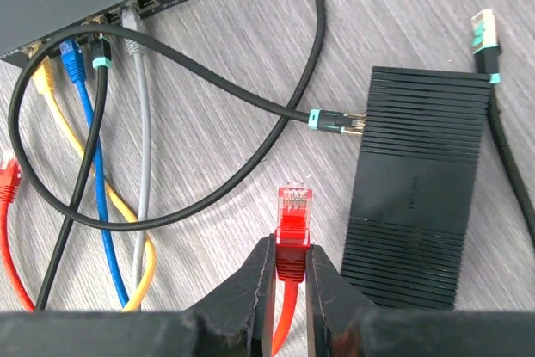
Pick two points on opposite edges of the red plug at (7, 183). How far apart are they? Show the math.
Actual size ≈ 3.9 cm
Endpoints: (2, 202), (15, 156)
Apparent size = √((15 − 2)² + (202 − 156)²) = 48 px
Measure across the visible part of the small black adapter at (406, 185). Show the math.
Actual size ≈ 6.4 cm
Endpoints: (355, 177), (471, 196)
Apparent size = √((471 − 355)² + (196 − 177)²) = 118 px
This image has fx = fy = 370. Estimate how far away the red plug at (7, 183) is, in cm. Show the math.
Distance from the camera = focal length × actual size / apparent size = 370 × 3.9 / 48 = 30.1 cm
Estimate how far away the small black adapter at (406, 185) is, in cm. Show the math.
Distance from the camera = focal length × actual size / apparent size = 370 × 6.4 / 118 = 20.1 cm
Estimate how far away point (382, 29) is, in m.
0.242
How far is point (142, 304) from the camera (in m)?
0.277
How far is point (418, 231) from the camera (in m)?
0.207
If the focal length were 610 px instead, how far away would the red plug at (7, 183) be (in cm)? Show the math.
Distance from the camera = focal length × actual size / apparent size = 610 × 3.9 / 48 = 49.6 cm
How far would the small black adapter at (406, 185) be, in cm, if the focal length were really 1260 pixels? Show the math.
Distance from the camera = focal length × actual size / apparent size = 1260 × 6.4 / 118 = 68.3 cm
